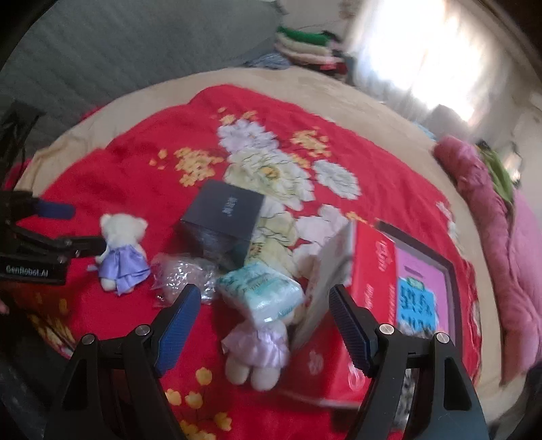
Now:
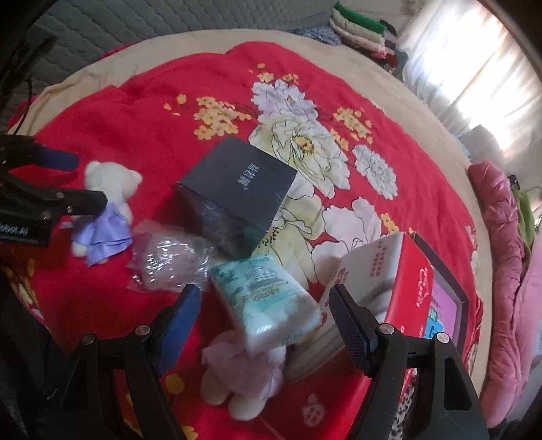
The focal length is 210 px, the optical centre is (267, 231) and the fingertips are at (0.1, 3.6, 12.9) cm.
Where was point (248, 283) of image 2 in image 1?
[245, 281]
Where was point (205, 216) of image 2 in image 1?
[204, 240]
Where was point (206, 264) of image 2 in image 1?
[211, 277]
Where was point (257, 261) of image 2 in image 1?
[249, 267]
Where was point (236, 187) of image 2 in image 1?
[222, 215]
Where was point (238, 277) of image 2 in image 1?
[237, 279]
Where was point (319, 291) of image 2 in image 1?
[304, 283]
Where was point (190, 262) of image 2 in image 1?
[200, 277]
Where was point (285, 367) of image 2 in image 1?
[289, 343]
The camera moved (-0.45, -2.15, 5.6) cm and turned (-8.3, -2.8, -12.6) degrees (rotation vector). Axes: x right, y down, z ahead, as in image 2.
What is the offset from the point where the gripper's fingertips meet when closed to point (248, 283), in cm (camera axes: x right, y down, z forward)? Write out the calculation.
Match in image 1: (245, 281)
Lens distortion: small
With the camera's turn undone = (245, 281) rotated by (8.3, 2.8, 12.6) degrees = (249, 245)
Disparity in y = 245 - 283 = -38 px
Pixels from centre = 245 - 231 = 14 px
Depth = (focal length * move down - pixels from centre * move ahead) / disparity = (210 * (-2.15) - 14 * 5.6) / (-38) = (-451.5 - 78.4) / (-38) = -529.9 / (-38) = 13.9 cm
Right of the camera = (x - centre x) * depth / focal length = (248 - 267) * 13.9 / 210 = -1.3 cm
Down from the camera = (y - centre y) * depth / focal length = (283 - 231) * 13.9 / 210 = 3.4 cm
Offset = (right, down, depth) - fingertips = (-1.3, 3.4, 13.9) - (0.1, 3.6, 12.9) = (-1.4, -0.2, 1.0) cm
Would closing now pinch that exact spot? maybe
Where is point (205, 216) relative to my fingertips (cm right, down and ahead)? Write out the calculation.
Match in image 1: (204, 240)
Lens distortion: too large to triangulate
Estimated depth: about 15.1 cm
Right of the camera = (x - centre x) * depth / focal length = (205 - 267) * 15.1 / 210 = -4.5 cm
Down from the camera = (y - centre y) * depth / focal length = (216 - 231) * 15.1 / 210 = -1.1 cm
Offset = (right, down, depth) - fingertips = (-4.5, -1.1, 15.1) - (0.1, 3.6, 12.9) = (-4.6, -4.7, 2.2) cm
Would closing now pinch that exact spot? no
